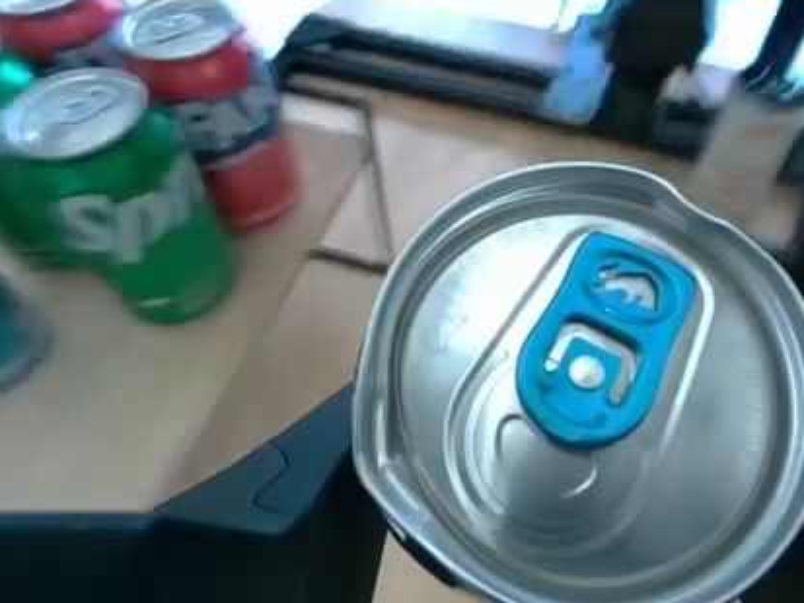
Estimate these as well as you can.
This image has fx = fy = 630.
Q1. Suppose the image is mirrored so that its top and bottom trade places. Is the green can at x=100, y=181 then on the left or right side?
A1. left

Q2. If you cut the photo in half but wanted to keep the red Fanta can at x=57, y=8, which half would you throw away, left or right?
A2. right

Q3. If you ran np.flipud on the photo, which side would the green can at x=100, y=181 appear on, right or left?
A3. left

